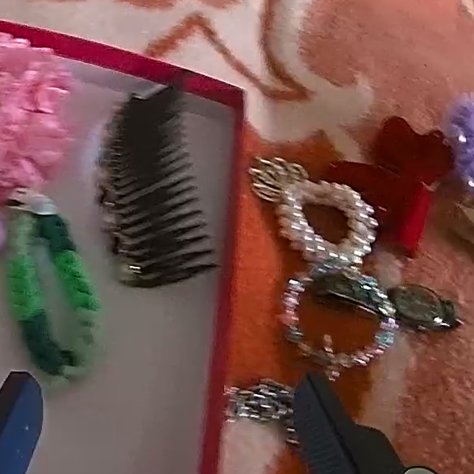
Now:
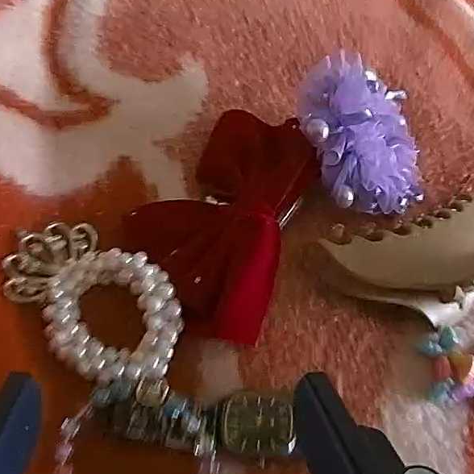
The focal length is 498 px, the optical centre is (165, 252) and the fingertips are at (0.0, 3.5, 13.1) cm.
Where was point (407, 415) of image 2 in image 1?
out of view
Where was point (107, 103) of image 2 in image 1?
[307, 92]
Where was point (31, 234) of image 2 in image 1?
[265, 160]
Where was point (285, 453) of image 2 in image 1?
[436, 324]
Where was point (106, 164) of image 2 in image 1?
[308, 131]
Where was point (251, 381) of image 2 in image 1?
[408, 282]
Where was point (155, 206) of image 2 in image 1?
[346, 164]
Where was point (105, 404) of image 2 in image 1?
[321, 274]
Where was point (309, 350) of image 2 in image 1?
[441, 272]
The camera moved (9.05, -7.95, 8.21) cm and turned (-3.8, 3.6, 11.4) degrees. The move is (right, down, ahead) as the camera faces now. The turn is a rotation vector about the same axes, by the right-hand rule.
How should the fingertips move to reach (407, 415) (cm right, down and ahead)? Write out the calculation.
Match in image 1: out of view, so can't triangulate
Depth ≈ 18.3 cm
Right of the camera ≈ 10.1 cm
Down from the camera ≈ 6.8 cm
From the fingertips = (right, down, depth) - fingertips = (10.1, 6.8, 18.3) - (0.0, 3.5, 13.1) = (10.1, 3.3, 5.2) cm
If I closed now, would that point be between the fingertips? no
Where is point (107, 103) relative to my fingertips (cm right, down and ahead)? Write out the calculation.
Match in image 1: (307, 92)
Lens distortion: too large to triangulate
Depth ≈ 27.1 cm
Right of the camera ≈ -3.3 cm
Down from the camera ≈ -8.4 cm
From the fingertips = (right, down, depth) - fingertips = (-3.3, -8.4, 27.1) - (0.0, 3.5, 13.1) = (-3.3, -11.9, 14.0) cm
If I closed now, would that point be between the fingertips? no
